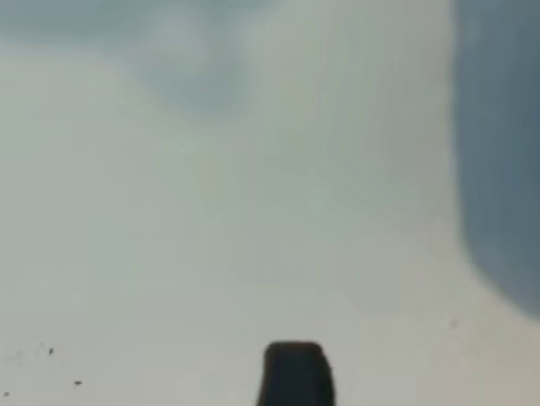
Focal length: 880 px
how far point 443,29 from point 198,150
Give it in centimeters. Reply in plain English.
The actual distance between point 443,29 and point 198,150 is close to 6.8 cm.
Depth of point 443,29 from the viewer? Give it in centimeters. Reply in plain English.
Along the camera's viewing axis, point 443,29 is 21.9 cm out.
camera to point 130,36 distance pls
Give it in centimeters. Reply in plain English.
Point 130,36 lies at roughly 21.0 cm from the camera.
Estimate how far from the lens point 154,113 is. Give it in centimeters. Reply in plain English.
Along the camera's viewing axis, point 154,113 is 21.2 cm out.
